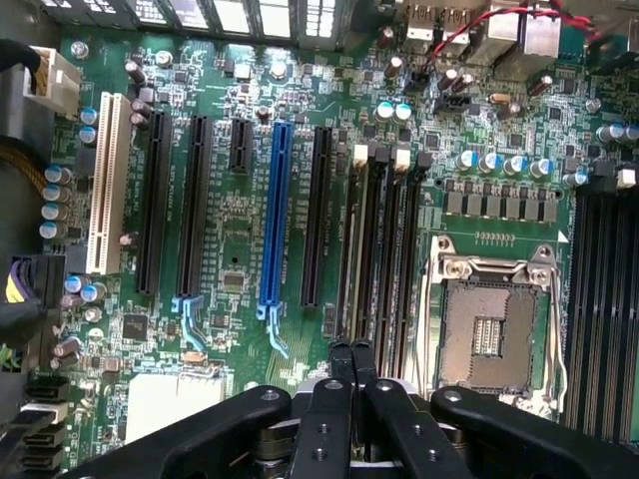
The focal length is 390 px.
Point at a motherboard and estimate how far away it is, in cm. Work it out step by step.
Location: (274, 204)
Edges: (47, 247), (571, 248)
Size in pixels = √((571 − 47)² + (248 − 247)²) = 524 px
Actual size ≈ 27.5 cm
Depth = focal length × actual size / size in pixels = 390 × 27.5 / 524 = 20.5 cm
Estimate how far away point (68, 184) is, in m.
0.196
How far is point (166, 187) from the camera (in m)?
0.198
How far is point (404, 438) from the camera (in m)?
0.082
